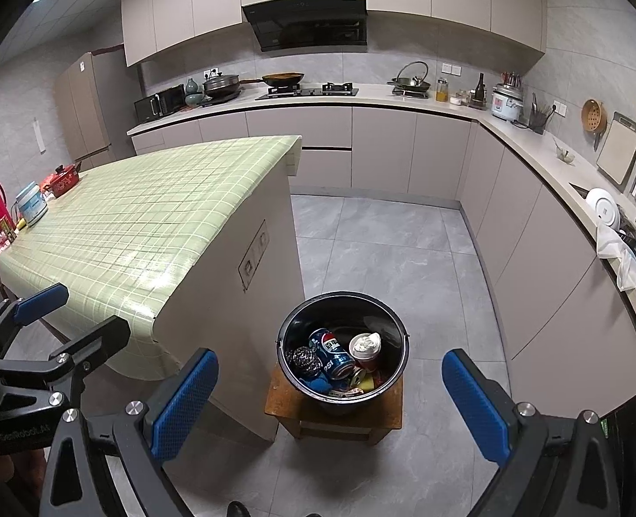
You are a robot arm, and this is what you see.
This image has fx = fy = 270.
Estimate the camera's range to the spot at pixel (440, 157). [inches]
64.9 in.
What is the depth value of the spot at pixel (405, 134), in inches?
63.2 in.
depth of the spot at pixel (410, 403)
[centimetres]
93.9 cm.
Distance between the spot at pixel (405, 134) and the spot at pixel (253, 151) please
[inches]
52.7 in.
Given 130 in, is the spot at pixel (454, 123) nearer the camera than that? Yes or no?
Yes.
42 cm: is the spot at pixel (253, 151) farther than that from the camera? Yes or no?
Yes.
